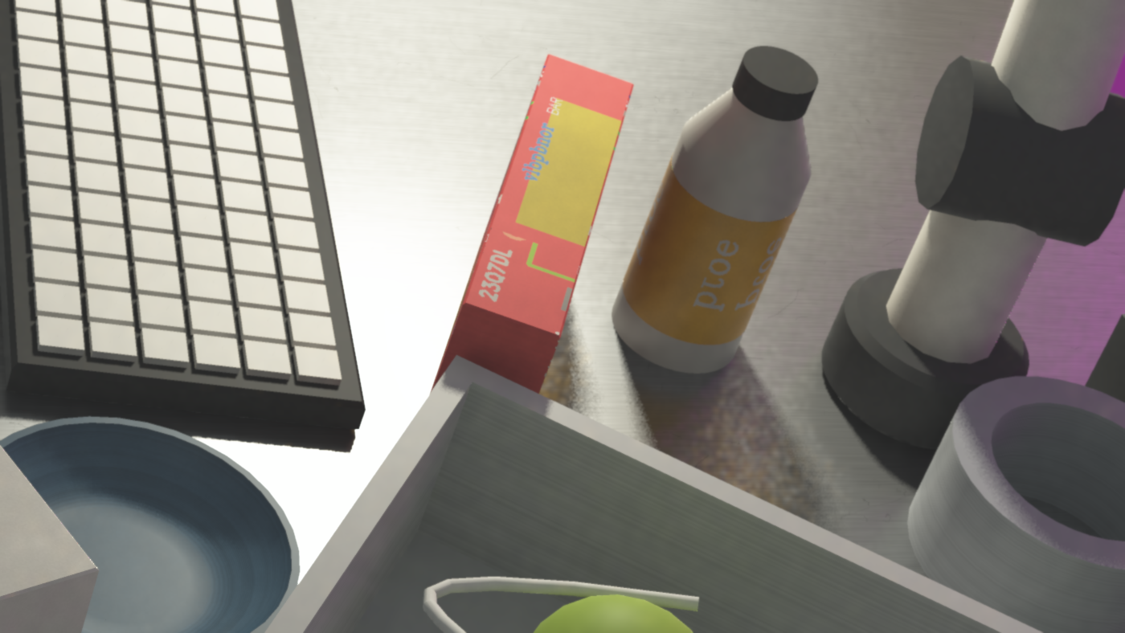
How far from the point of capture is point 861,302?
1.28m

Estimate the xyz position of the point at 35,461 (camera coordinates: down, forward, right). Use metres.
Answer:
(0.049, 1.099, -0.180)

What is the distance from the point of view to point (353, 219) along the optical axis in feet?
4.21

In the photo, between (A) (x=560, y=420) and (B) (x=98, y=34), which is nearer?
(A) (x=560, y=420)

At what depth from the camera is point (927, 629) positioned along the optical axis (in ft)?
3.58

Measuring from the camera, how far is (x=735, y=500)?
1095mm

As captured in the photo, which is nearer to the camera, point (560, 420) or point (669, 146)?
point (560, 420)

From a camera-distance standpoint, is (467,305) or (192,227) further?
(192,227)

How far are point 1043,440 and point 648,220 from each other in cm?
17.6

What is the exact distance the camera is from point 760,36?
4.869 ft

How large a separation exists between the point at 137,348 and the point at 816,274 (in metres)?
0.32

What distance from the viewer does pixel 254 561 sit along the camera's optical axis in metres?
1.10

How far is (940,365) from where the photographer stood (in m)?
1.26

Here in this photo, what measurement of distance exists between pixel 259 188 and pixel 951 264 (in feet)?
0.88

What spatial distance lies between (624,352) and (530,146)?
0.11 meters

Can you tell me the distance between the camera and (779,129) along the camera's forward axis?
121.2cm

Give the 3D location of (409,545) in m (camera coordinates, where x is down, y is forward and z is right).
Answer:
(0.081, 1.138, -0.054)
